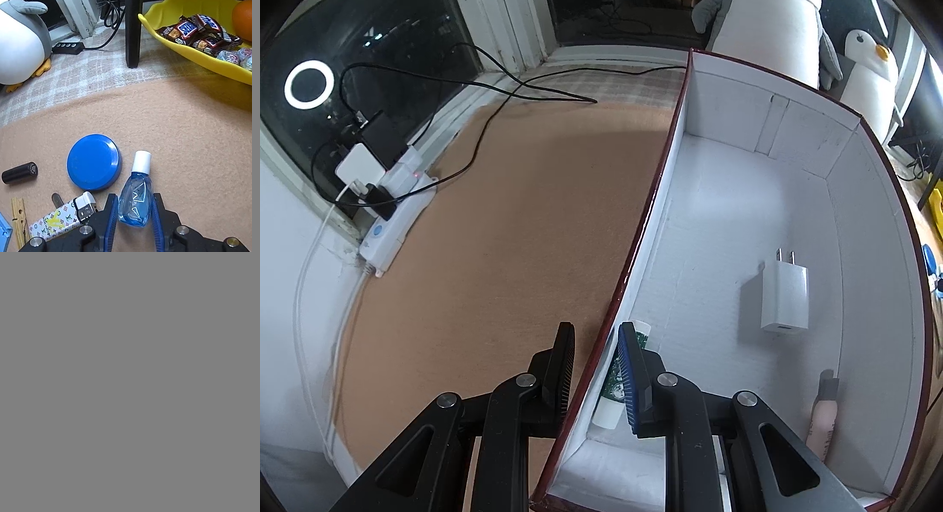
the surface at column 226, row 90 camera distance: 0.156 metres.
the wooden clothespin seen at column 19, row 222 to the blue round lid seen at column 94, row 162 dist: 0.110 metres.
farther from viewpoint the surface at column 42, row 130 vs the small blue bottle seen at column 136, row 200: The surface at column 42, row 130.
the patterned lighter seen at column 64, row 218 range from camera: 0.118 metres.
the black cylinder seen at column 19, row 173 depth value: 0.150 metres.
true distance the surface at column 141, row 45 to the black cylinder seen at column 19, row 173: 0.225 metres.
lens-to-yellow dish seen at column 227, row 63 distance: 0.108 metres.
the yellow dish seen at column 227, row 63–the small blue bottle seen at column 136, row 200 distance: 0.128 metres.
